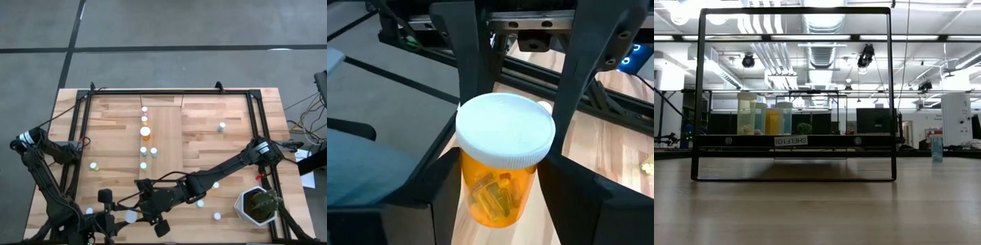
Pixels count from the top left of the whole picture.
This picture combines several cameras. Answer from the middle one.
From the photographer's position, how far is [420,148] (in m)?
1.225

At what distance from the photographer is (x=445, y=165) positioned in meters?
0.083

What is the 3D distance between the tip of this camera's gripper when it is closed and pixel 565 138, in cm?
29.7

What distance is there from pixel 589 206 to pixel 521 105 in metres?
0.047

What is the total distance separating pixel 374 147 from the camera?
1.735 feet

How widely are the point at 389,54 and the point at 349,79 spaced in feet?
1.283

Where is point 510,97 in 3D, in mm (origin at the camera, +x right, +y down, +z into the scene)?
(9, -11, 100)

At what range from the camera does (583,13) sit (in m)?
0.094

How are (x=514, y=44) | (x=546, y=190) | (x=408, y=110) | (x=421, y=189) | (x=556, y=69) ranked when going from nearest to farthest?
(x=421, y=189) → (x=546, y=190) → (x=556, y=69) → (x=514, y=44) → (x=408, y=110)

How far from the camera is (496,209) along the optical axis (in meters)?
0.104

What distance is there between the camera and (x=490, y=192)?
96 millimetres

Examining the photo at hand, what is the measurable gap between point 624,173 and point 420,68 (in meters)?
1.593

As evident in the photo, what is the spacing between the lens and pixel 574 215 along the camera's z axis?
75mm

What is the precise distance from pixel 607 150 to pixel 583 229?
0.348m

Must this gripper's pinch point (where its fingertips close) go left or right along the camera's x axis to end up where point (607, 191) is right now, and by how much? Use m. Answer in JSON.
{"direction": "right", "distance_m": 0.027}

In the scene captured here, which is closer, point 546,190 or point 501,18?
point 546,190

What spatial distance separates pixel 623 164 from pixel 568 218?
34.1 centimetres

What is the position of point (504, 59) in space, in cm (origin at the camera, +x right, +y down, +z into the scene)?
(2.9, -13.1, 46.3)

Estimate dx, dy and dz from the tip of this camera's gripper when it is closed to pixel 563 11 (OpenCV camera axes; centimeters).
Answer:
(3.0, -7.4, 0.3)

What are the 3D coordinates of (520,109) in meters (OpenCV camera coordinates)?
(0.013, -0.006, 0.095)

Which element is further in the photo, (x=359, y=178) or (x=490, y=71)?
(x=359, y=178)

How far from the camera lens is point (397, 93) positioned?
1474 mm

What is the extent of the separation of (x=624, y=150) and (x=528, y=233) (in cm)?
22.6

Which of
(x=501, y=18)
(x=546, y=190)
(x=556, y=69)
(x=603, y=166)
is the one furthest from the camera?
(x=556, y=69)

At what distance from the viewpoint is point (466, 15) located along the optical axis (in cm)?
9.9

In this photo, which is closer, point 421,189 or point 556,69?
point 421,189

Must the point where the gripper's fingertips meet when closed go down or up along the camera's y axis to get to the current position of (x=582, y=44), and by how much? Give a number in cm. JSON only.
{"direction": "up", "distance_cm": 5.2}
